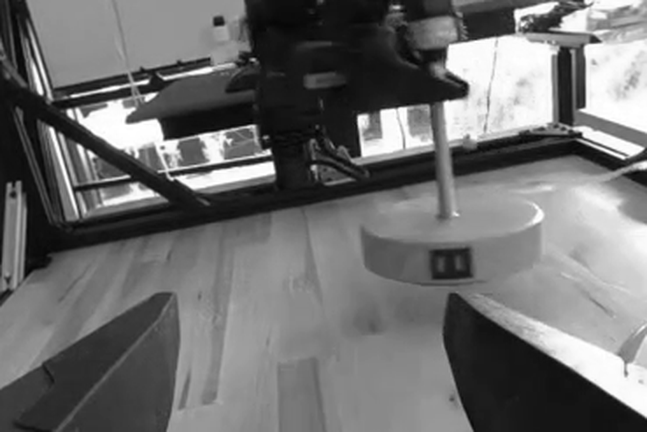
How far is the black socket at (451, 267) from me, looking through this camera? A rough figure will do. 41 cm
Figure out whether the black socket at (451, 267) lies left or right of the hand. right
